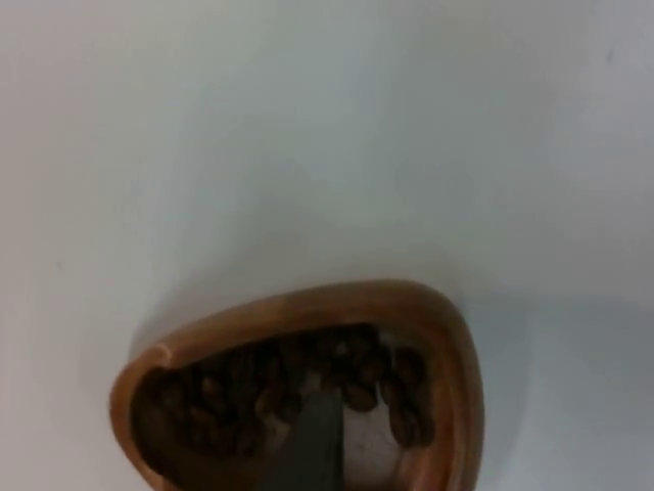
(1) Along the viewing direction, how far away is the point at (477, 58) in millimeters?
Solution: 171
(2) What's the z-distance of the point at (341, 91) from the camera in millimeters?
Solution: 174
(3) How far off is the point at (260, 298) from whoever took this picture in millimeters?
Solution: 178
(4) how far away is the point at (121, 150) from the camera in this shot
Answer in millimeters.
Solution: 179
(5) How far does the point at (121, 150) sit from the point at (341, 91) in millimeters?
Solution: 65
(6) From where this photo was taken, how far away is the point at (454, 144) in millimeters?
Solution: 172
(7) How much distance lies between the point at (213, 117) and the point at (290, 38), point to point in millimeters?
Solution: 31
